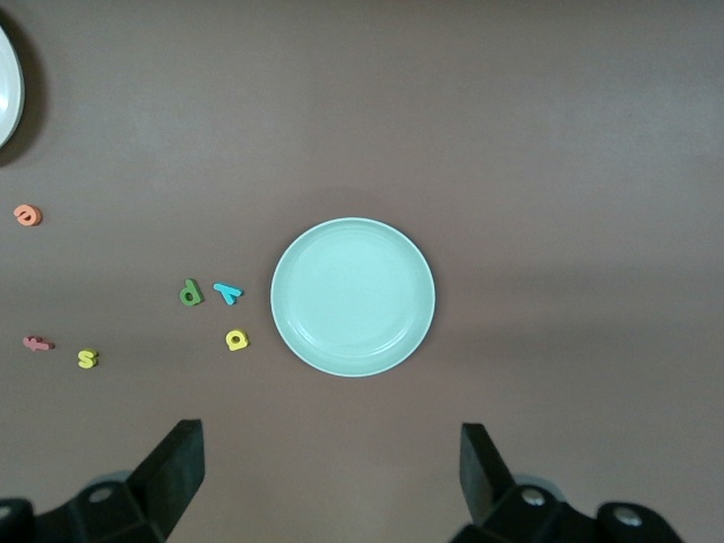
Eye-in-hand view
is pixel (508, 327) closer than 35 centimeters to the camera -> no
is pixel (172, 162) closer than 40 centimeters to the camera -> no
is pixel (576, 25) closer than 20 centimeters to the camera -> no
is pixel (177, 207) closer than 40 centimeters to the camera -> no
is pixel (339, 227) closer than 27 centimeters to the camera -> no
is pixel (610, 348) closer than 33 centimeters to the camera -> no
